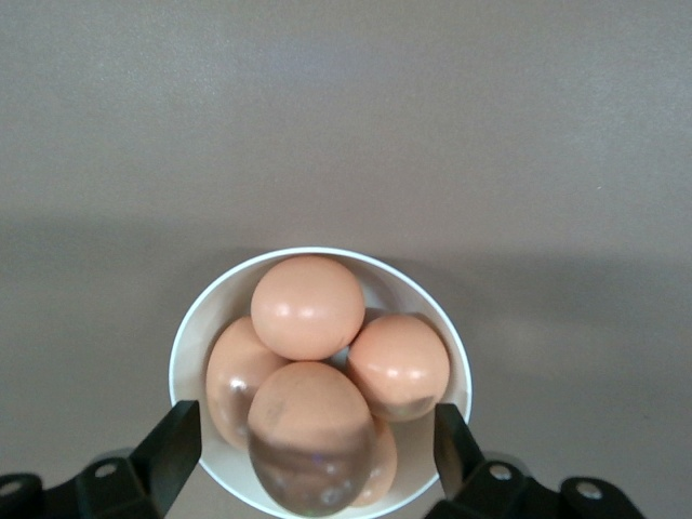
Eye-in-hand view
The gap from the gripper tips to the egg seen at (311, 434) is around 2.8cm.
